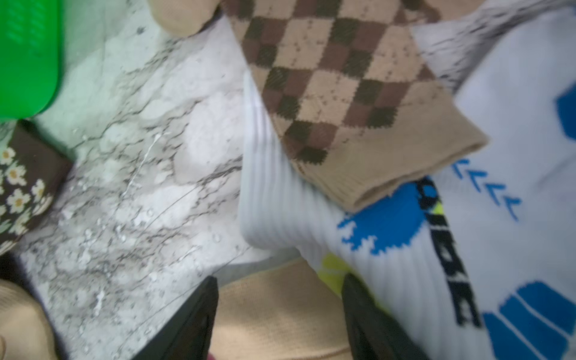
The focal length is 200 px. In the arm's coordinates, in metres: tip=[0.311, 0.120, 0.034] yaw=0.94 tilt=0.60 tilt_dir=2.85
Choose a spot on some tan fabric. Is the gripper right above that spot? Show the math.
Tan fabric: pixel (268, 323)
Where the gripper would land: (289, 273)
Error right in the picture ~ -0.012 m
Error up in the picture ~ -0.026 m
Picture right, in the arm's axes = (cos(yaw), sin(yaw)) = (cos(0.94), sin(0.94)) = (0.590, 0.808)
Picture up, in the arm's axes = (-sin(yaw), cos(yaw)) = (-0.808, 0.590)
Move = error right * picture right + error up * picture up = -0.012 * (0.590, 0.808) + (-0.026) * (-0.808, 0.590) = (0.014, -0.025) m
Target = tip + move = (0.311, 0.120) + (0.014, -0.025) = (0.325, 0.095) m
Length of the move = sqrt(0.014**2 + (-0.025)**2) = 0.029 m
Lined up (within 0.02 m)? 0.029 >= 0.02, so no
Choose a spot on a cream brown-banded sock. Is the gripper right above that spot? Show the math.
Cream brown-banded sock: pixel (370, 126)
Where the gripper would land: (289, 273)
Error right in the picture ~ 0.042 m
Error up in the picture ~ 0.073 m
Picture right, in the arm's axes = (cos(yaw), sin(yaw)) = (cos(0.94), sin(0.94)) = (0.590, 0.808)
Picture up, in the arm's axes = (-sin(yaw), cos(yaw)) = (-0.808, 0.590)
Move = error right * picture right + error up * picture up = 0.042 * (0.590, 0.808) + 0.073 * (-0.808, 0.590) = (-0.034, 0.077) m
Target = tip + move = (0.311, 0.120) + (-0.034, 0.077) = (0.277, 0.197) m
Length of the move = sqrt((-0.034)**2 + 0.077**2) = 0.084 m
Lined up (within 0.02 m)? 0.084 >= 0.02, so no
